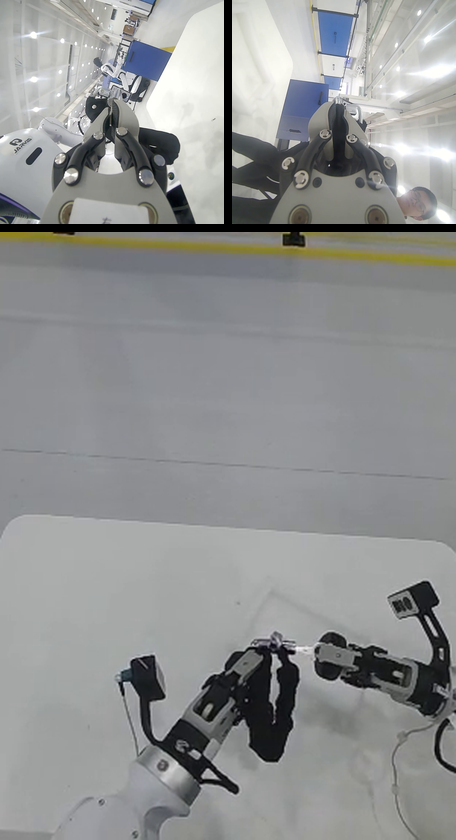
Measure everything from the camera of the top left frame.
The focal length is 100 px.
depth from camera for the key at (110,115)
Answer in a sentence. The distance between the lens and the key at (110,115) is 0.4 feet.
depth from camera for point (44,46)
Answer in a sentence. The distance between the lens and point (44,46) is 9.8 feet.
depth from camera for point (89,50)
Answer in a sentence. The distance between the lens and point (89,50) is 18.0 feet.
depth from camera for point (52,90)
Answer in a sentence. The distance between the lens and point (52,90) is 13.4 feet.
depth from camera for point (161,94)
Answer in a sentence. The distance between the lens and point (161,94) is 2.0 feet.
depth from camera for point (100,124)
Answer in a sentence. The distance between the lens and point (100,124) is 0.3 feet.
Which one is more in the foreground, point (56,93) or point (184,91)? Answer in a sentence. Looking at point (56,93) and point (184,91), what sits nearer the lens is point (184,91).
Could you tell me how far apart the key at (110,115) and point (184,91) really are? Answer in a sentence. Point (184,91) lies at a distance from the key at (110,115) of about 1.4 feet.
